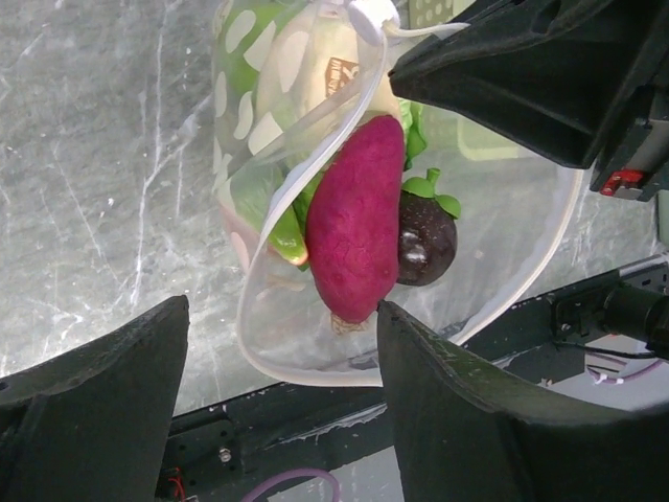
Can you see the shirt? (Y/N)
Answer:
N.
What is the depth value of the spot at column 170, row 482? Tell me briefly.
Answer:
About 16.5 inches from the camera.
Please report the distance between the lens and the dark round fruit. Tell me briefly.
Answer:
Roughly 11.1 inches from the viewpoint.
Point to the magenta tuber, then give the depth in inches.
Answer:
column 360, row 224, 9.0 inches
What's the 3D distance the spot at column 147, row 220 to the spot at column 64, row 343? Tell me briefly.
Answer:
5.1 inches or so.
